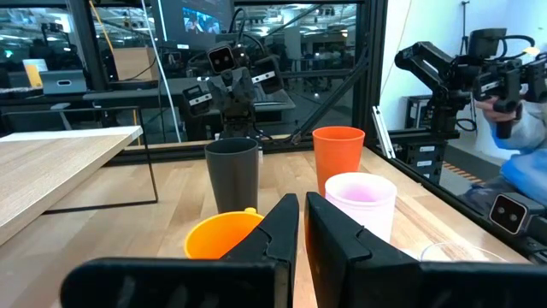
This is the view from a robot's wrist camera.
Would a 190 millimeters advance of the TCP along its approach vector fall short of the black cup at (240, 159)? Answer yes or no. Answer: Yes
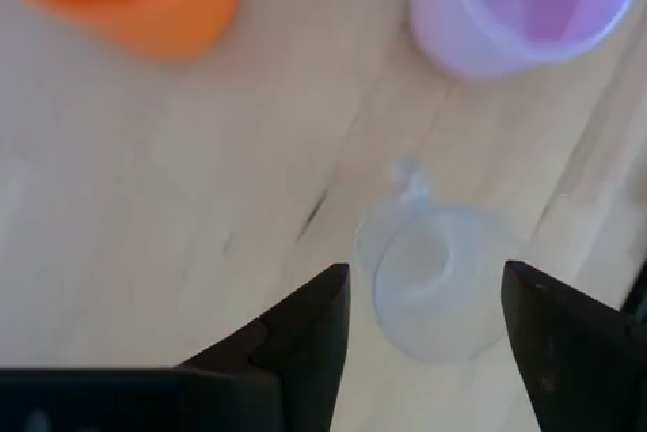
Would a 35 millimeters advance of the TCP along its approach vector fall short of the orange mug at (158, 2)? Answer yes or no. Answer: Yes
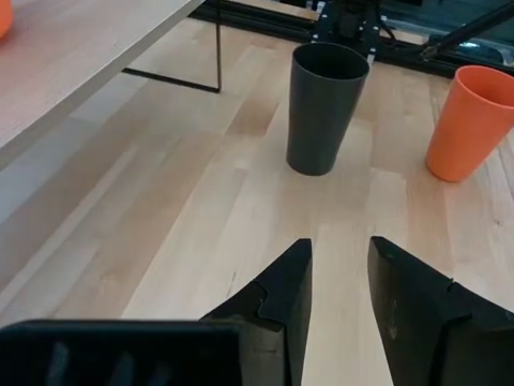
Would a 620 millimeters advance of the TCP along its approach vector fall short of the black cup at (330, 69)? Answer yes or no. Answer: No
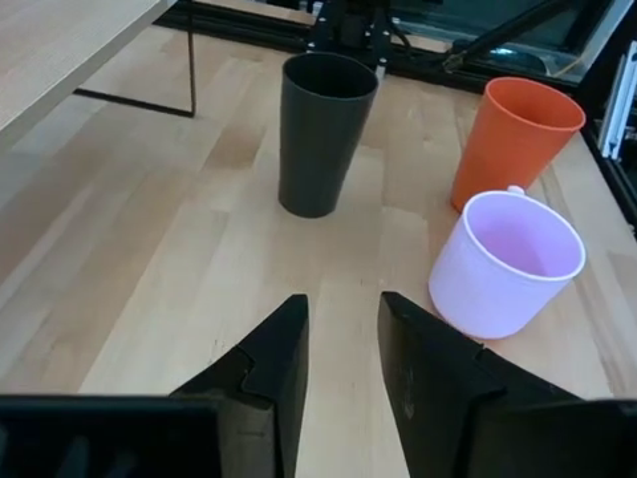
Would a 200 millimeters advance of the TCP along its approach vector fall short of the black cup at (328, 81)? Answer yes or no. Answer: Yes
